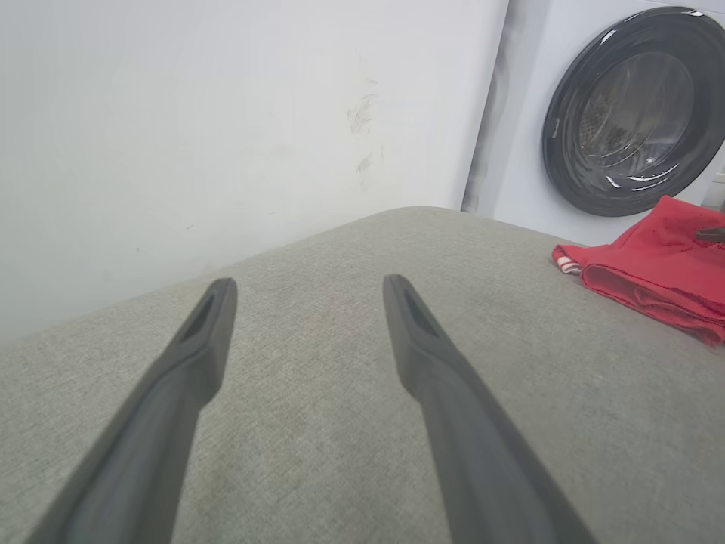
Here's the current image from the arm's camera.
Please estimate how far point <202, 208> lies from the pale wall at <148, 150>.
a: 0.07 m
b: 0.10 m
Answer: b
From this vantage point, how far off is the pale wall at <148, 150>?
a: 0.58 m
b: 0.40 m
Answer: b
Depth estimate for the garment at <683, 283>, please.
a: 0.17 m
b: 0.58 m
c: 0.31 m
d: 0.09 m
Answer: c
